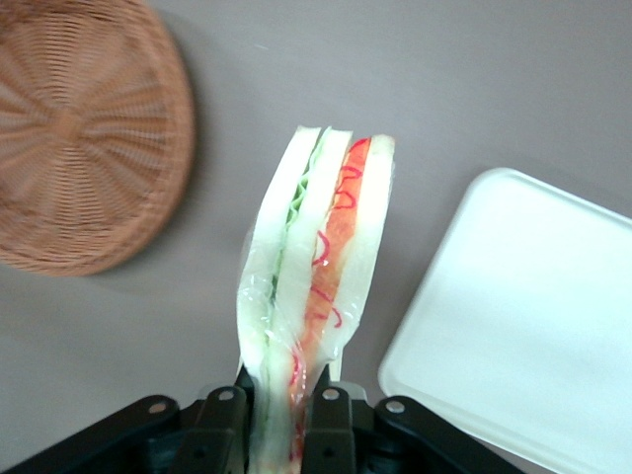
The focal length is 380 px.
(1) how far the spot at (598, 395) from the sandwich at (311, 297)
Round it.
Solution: 41 centimeters.
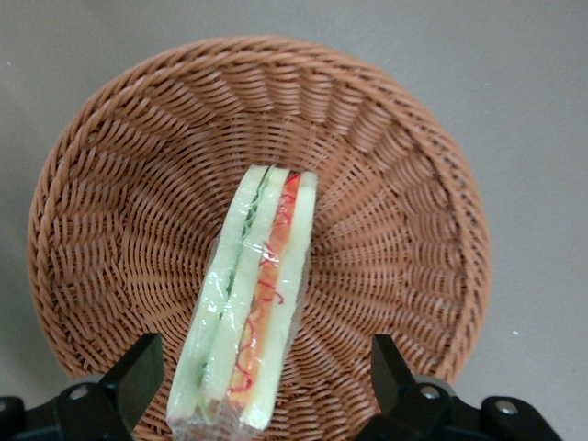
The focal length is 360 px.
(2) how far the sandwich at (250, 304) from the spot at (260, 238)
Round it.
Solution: 4 centimeters.
